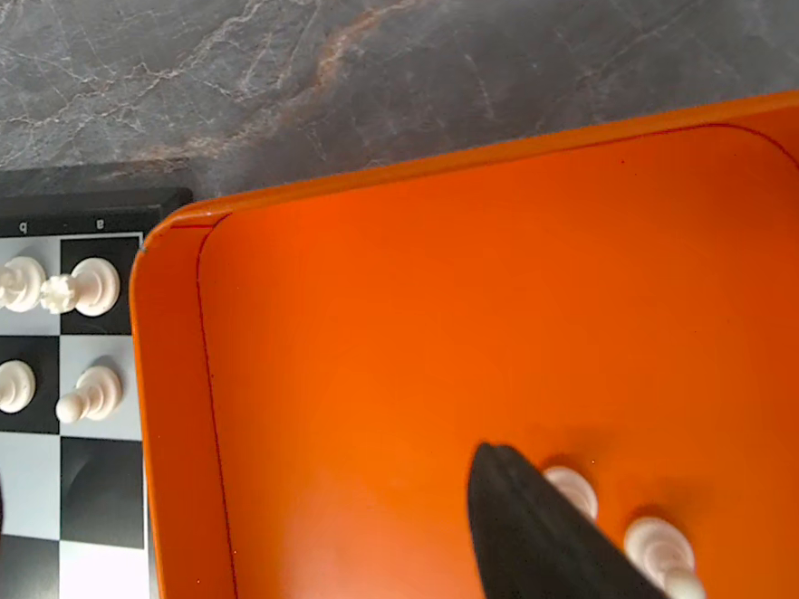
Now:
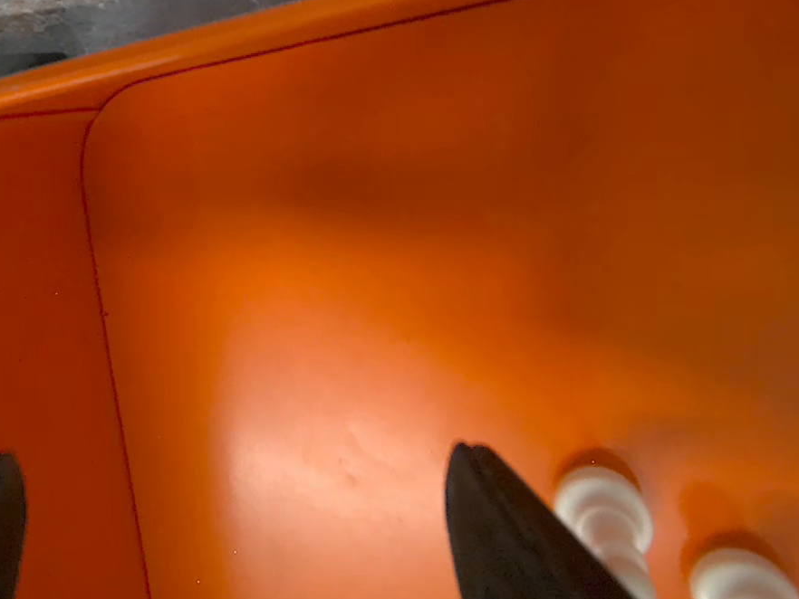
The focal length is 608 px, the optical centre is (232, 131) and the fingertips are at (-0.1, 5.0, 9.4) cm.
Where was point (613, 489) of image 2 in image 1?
[572, 478]
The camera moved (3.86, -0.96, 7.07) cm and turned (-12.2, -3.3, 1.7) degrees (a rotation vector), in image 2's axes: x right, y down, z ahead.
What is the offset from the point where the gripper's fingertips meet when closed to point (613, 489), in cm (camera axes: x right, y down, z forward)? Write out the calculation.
In image 1: (572, 478)
Lens distortion: small
With the camera's turn undone = (572, 478) rotated by (12.2, 3.3, -1.7) degrees = (594, 321)
Shift in y = 321 - 489 = -168 px
Pixels from centre = 321 - 131 = 190 px
Depth = (focal length × move down - pixels from centre × move ahead) / shift = (608 × (-0.96) - 190 × 7.07) / (-168) = (-583.68 - 1343.3) / (-168) = -1926.98 / (-168) = 11.5 cm
Right of the camera ≈ 7.3 cm
Down from the camera ≈ 6.4 cm
Offset = (right, down, depth) - fingertips = (7.3, 6.4, 11.5) - (-0.1, 5.0, 9.4) = (7.4, 1.4, 2.1) cm
If I closed now, would that point be between the fingertips? no
